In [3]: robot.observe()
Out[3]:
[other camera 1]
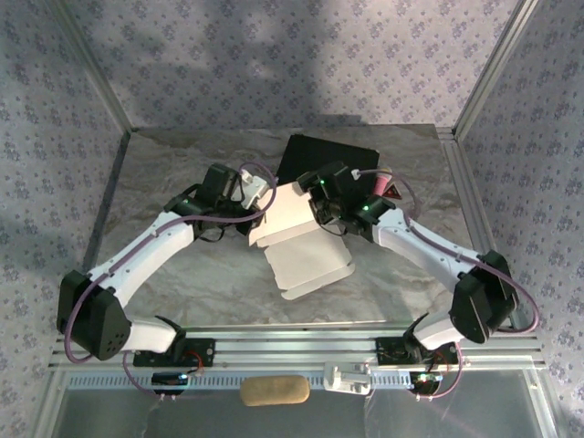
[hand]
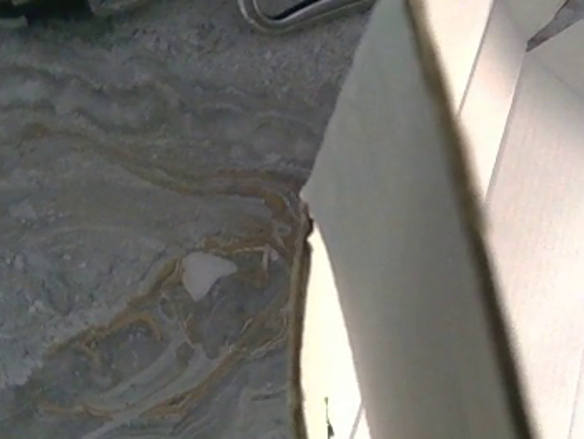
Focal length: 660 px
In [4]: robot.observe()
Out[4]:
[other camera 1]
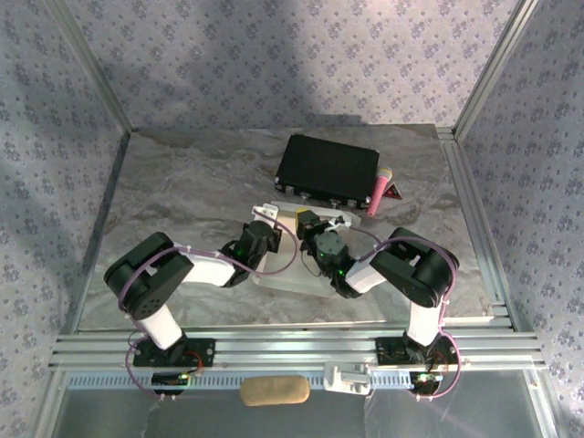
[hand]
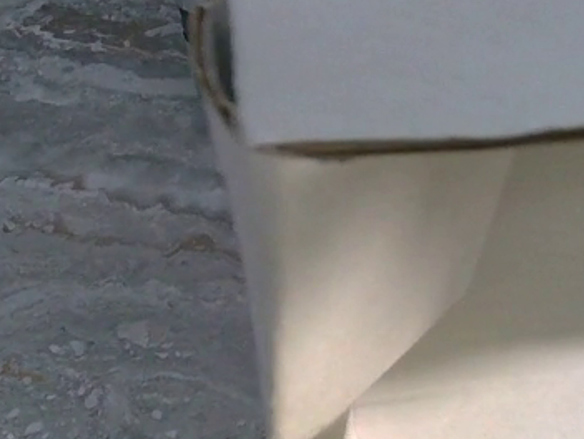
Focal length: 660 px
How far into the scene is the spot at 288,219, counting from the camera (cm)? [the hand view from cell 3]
About 27.6 centimeters.

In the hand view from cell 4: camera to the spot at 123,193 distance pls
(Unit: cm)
About 21.6 centimeters.

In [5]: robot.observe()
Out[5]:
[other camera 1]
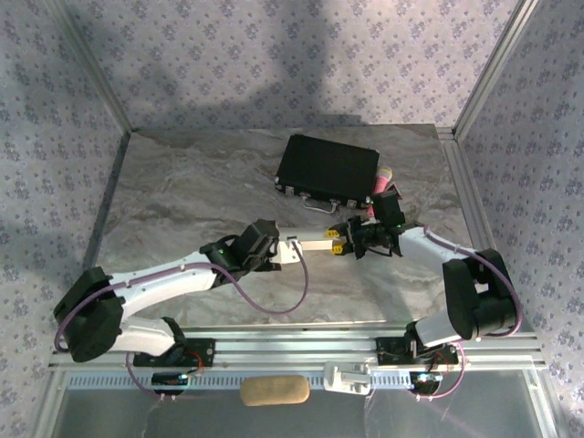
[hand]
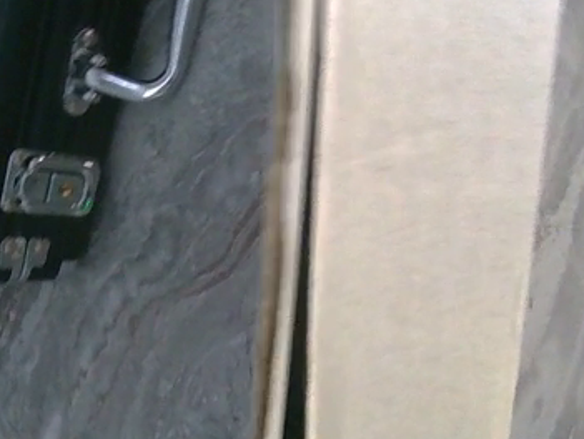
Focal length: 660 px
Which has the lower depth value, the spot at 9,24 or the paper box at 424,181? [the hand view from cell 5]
The paper box at 424,181.

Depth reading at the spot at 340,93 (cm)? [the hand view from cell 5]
About 6.7 centimeters.

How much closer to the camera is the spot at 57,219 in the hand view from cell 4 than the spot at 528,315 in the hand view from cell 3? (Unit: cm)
5.3 centimeters.

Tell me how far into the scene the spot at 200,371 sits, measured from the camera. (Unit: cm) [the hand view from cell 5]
About 26.6 centimeters.

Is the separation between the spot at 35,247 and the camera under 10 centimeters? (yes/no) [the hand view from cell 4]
No.

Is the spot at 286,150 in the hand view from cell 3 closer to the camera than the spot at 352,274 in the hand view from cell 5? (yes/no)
No.

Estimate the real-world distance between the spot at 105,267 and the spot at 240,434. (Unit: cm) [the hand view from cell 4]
About 6.9 centimeters.

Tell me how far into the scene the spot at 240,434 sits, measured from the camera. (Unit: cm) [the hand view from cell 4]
About 16.1 centimeters.

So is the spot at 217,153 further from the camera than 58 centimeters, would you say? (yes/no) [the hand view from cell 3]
No.

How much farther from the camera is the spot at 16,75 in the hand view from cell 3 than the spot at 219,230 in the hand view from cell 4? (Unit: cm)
7.4 centimeters.

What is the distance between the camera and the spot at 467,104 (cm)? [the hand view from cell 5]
About 6.9 centimeters.

